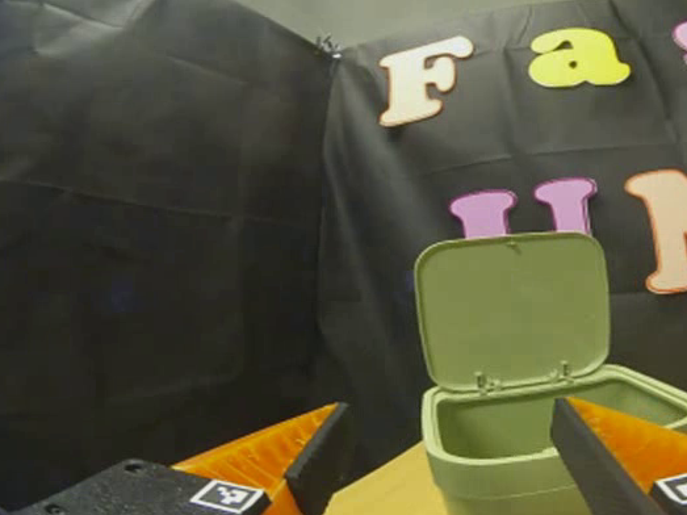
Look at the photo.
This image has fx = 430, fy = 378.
From where this photo was taken, how far away is the surface at (238, 330)?
1) 0.82 metres 2) 0.44 metres
Answer: 1
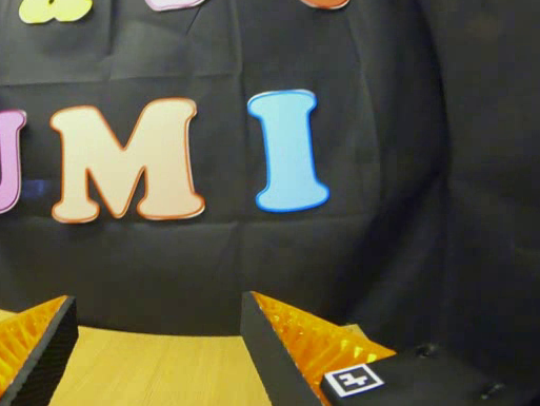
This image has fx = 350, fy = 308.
From where this photo was taken, how far away is the surface at (38, 239)?
1) 0.70 metres 2) 0.98 metres
Answer: 1
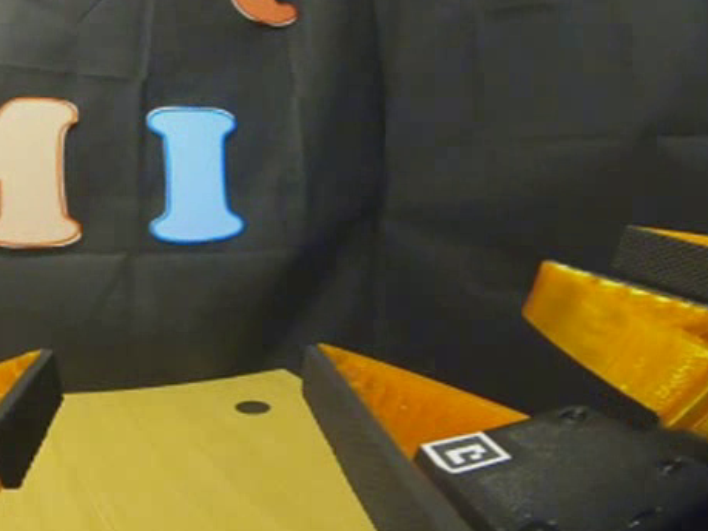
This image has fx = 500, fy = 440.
From where this photo was taken, how far away is the surface at (42, 416)?
1) 0.12 metres 2) 0.26 metres
Answer: 1
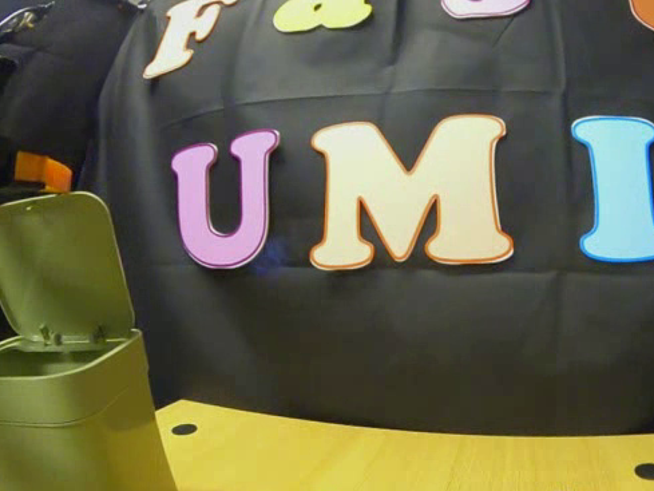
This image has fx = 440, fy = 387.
From where this photo was taken, how far away is the surface at (528, 212)?
1) 0.43 metres 2) 1.05 metres 3) 0.67 metres 4) 0.27 metres
Answer: 3
